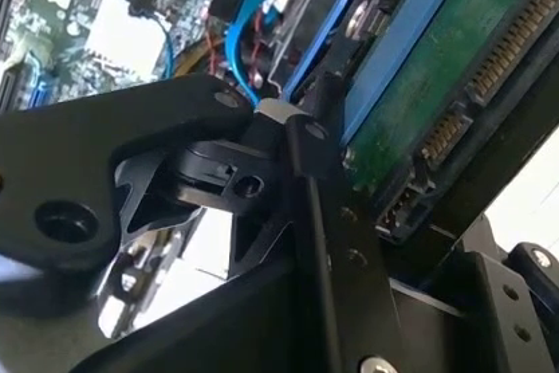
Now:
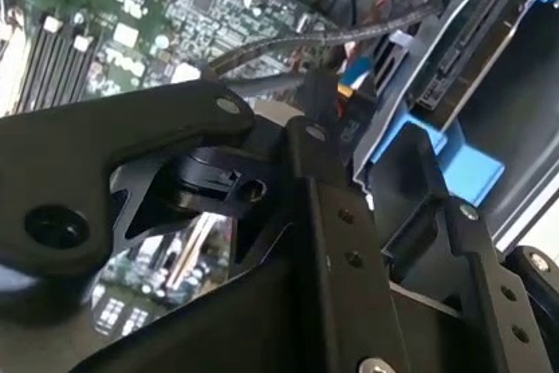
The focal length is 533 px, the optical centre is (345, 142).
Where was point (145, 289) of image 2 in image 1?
hidden
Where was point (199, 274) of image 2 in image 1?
hidden
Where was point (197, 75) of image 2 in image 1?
[125, 6]
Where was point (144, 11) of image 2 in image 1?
out of view
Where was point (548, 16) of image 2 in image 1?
out of view
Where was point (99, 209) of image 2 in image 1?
on the gripper
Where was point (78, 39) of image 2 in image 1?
out of view
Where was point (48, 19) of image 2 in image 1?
out of view
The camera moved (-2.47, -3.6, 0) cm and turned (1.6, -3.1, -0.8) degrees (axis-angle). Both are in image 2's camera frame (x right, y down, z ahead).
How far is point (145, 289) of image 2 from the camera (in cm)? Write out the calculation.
In image 1: hidden, so can't triangulate
Estimated depth ≈ 43.6 cm
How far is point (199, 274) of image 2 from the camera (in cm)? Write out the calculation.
In image 1: hidden, so can't triangulate
Estimated depth ≈ 42.1 cm
